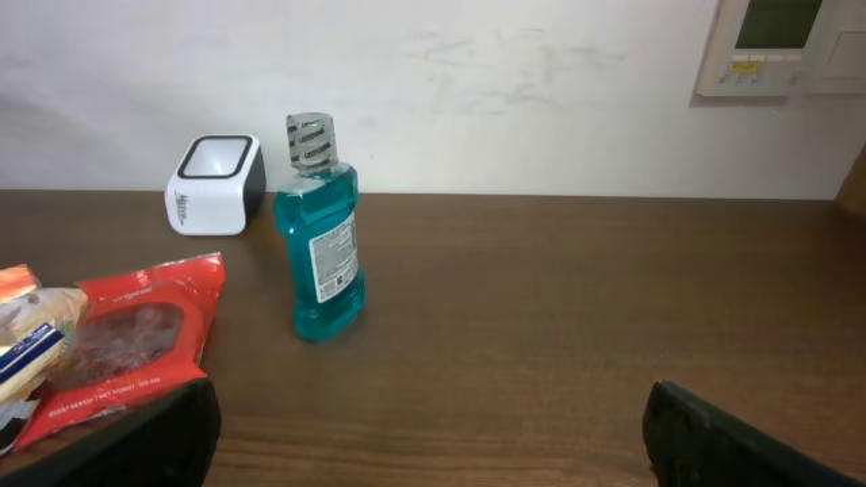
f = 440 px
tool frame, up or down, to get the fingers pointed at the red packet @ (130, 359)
down
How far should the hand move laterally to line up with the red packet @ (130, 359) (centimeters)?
20.6 cm to the left
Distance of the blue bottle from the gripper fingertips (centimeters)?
22.9 cm
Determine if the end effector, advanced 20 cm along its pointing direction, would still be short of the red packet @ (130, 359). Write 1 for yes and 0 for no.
0
